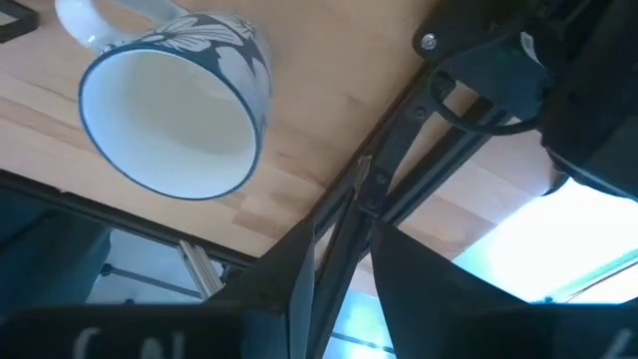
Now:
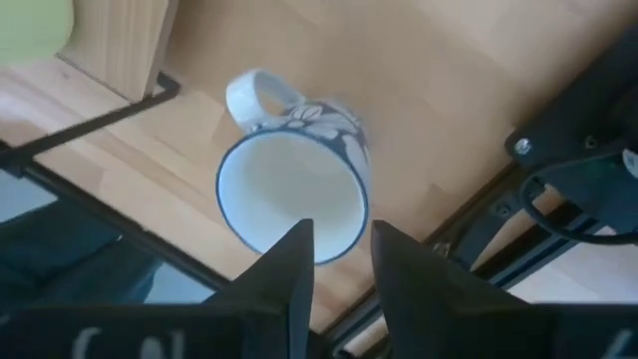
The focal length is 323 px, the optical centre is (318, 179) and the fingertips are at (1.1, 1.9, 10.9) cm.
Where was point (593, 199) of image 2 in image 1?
[501, 89]
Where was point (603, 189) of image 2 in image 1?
[508, 78]
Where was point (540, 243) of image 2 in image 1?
[457, 142]
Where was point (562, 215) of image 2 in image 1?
[475, 113]
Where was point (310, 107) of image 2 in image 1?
[183, 19]
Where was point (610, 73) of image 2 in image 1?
out of view
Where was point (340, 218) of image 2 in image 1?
[233, 145]
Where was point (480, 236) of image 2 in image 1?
[400, 142]
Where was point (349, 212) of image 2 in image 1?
[241, 136]
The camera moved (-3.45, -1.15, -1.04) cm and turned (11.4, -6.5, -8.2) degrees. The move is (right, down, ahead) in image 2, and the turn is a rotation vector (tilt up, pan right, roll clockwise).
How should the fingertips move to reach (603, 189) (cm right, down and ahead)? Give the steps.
Match in image 1: (508, 78)
Lens distortion: small
With the camera's turn undone = (508, 78) rotated by (-11.4, 6.5, 8.2) degrees = (562, 172)
Shift in x = 562 − 603 = -41 px
Pixels from centre = 562 − 318 = 244 px
Depth = (focal length × move right − pixels from centre × move ahead) / shift = (323 × (-3.45) − 244 × (-1.04)) / (-41) = (-1114.35 − (-253.76)) / (-41) = -860.59 / (-41) = 21.0 cm
Right of the camera ≈ 18.8 cm
Down from the camera ≈ 0.7 cm
From the fingertips = (right, down, depth) − fingertips = (18.8, 0.7, 21.0) − (1.1, 1.9, 10.9) = (17.7, -1.2, 10.1) cm
Between the fingers? no
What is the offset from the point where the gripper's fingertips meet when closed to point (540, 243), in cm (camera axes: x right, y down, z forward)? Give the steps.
Match in image 1: (457, 142)
Lens distortion: small
With the camera's turn undone = (457, 142) rotated by (-11.4, 6.5, 8.2) degrees = (503, 230)
Shift in x = 503 − 540 = -37 px
Pixels from centre = 503 − 318 = 185 px
Depth = (focal length × move right − pixels from centre × move ahead) / shift = (323 × (-3.45) − 185 × (-1.04)) / (-37) = (-1114.35 − (-192.4)) / (-37) = -921.95 / (-37) = 24.9 cm
Right of the camera ≈ 17.4 cm
Down from the camera ≈ 5.0 cm
From the fingertips = (right, down, depth) − fingertips = (17.4, 5.0, 24.9) − (1.1, 1.9, 10.9) = (16.3, 3.1, 14.0) cm
Between the fingers? no
